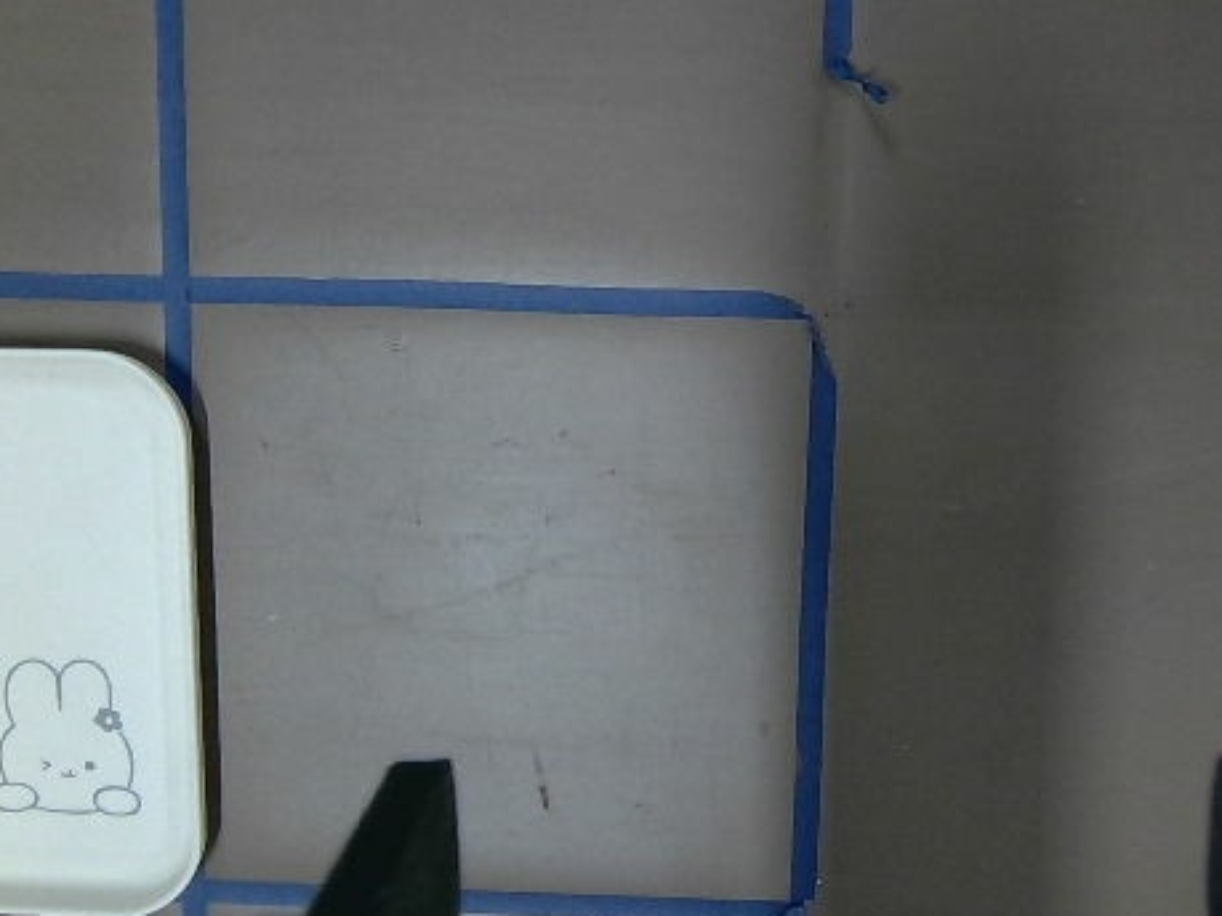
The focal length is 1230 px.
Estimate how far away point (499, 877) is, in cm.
48.5
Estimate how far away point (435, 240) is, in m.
0.453
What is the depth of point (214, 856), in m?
0.486
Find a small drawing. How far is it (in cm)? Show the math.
Location: (65, 760)
Edge pixels: (64, 810), (70, 661)
Size in the image = sqrt((70 - 64)^2 + (810 - 661)^2) = 149 px
Physical size ≈ 6.1 cm
Distance from the camera = focal length * physical size / size in the image = 1230 * 6.1 / 149 = 50.4 cm
